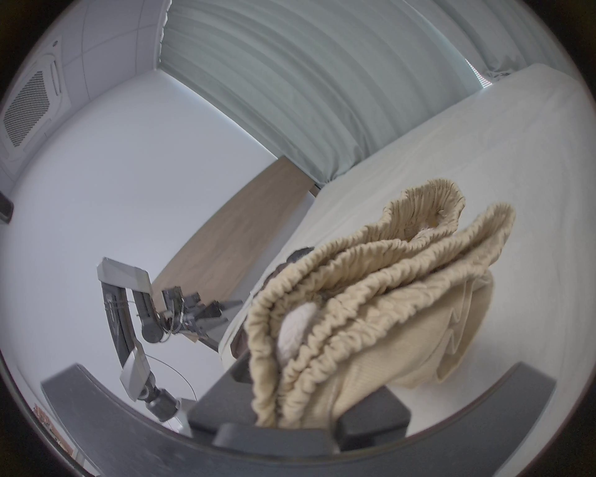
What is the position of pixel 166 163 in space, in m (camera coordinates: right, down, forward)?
(-0.941, -0.545, 0.892)

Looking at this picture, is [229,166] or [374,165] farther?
[229,166]

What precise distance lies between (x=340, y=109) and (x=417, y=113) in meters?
0.495

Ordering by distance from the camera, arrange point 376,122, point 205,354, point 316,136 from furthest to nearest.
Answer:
1. point 316,136
2. point 376,122
3. point 205,354

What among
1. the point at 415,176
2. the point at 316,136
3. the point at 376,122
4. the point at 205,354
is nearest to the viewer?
the point at 415,176

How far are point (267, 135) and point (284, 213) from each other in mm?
729

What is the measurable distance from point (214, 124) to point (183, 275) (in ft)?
4.234

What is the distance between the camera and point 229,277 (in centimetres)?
89.5

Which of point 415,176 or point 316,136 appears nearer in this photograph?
point 415,176

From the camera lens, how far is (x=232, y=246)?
955 mm

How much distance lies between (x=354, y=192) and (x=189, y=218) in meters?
0.984

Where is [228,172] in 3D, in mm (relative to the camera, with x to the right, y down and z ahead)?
(-522, -511, 1125)

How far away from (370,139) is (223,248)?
1.203 m

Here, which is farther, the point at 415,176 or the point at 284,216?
the point at 284,216

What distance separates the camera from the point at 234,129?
125.0cm

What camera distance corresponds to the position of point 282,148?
1304mm

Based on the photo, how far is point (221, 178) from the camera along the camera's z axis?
3.566 feet

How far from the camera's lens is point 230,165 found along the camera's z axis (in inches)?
45.12

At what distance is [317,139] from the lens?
1.124m

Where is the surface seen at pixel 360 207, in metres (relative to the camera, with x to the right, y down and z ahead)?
(0.244, -0.122, 0.588)

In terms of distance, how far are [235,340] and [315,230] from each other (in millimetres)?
590

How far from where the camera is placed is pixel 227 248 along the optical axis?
0.935 meters

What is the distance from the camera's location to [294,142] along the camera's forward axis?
1224mm
